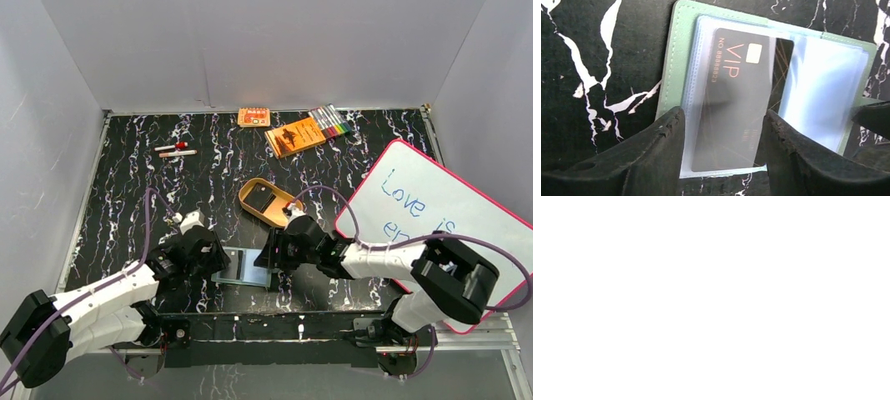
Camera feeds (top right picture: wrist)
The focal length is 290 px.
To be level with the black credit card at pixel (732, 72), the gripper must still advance 2.8cm.
